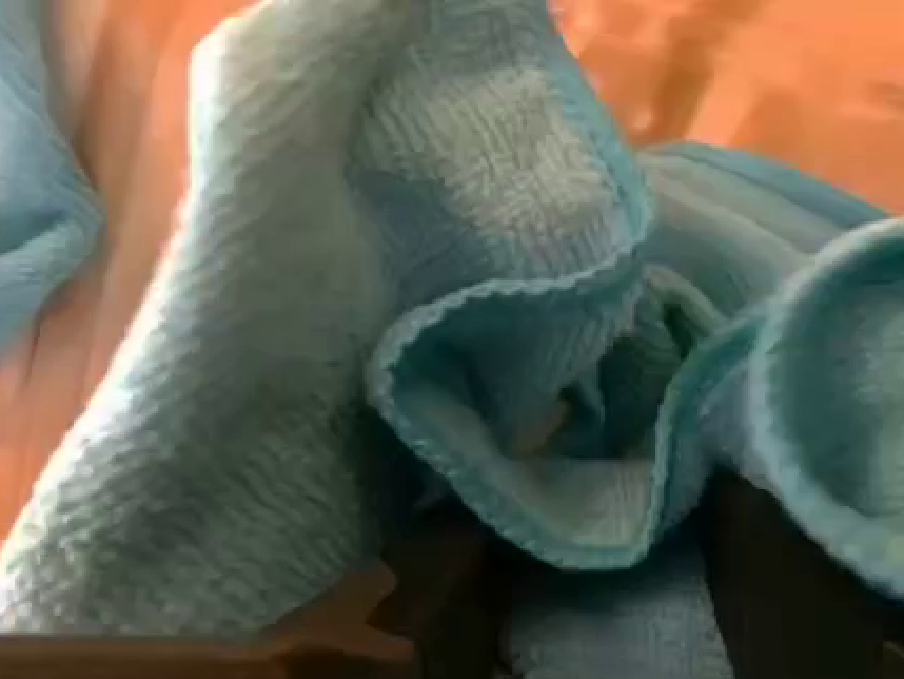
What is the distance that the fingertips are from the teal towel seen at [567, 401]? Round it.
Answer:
1 in.
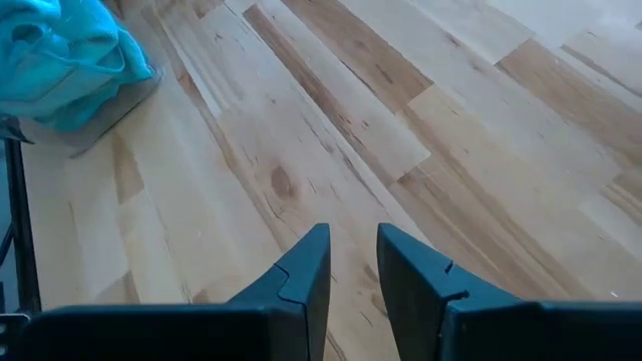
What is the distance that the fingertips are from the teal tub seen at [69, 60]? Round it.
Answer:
13 in.
